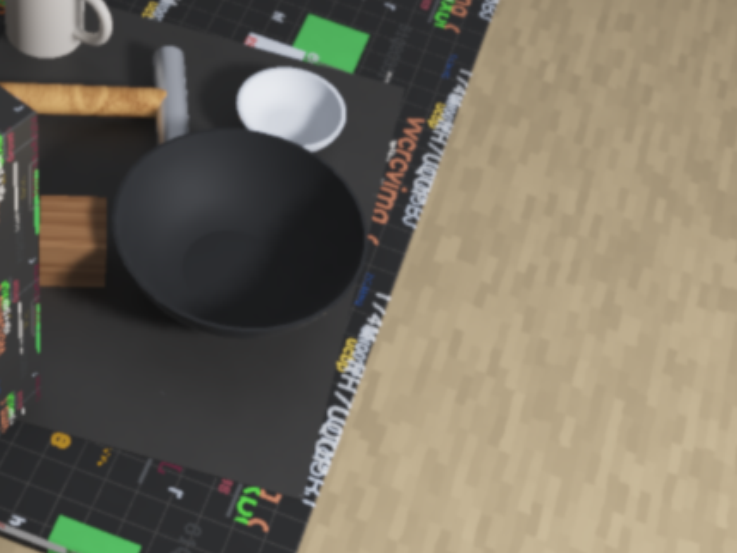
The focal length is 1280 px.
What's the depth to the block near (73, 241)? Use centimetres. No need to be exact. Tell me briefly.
The depth at the block near (73, 241) is 94 centimeters.
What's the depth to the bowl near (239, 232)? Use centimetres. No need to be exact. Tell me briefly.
The depth at the bowl near (239, 232) is 103 centimeters.
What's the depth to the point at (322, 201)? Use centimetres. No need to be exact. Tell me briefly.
The depth at the point at (322, 201) is 103 centimeters.
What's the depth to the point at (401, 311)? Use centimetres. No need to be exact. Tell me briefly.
The depth at the point at (401, 311) is 213 centimeters.
